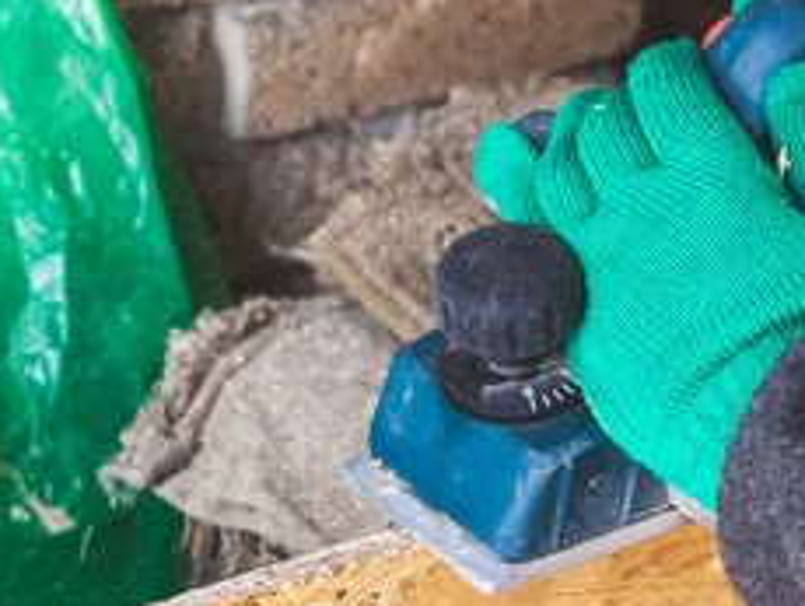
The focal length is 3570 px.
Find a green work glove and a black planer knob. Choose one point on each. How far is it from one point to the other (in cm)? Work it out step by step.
Green work glove: pixel (701, 246), depth ≈ 125.1 cm
Black planer knob: pixel (509, 324), depth ≈ 125.0 cm
Gap across the image ≈ 7.3 cm
Depth gap = 125.1 - 125.0 = 0.1 cm
Distance = √(gap across the image² + depth gap²) = √(7.3² + 0.1²) = 7.3 cm
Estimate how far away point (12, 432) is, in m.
1.633
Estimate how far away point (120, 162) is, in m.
1.624
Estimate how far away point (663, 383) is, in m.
1.243
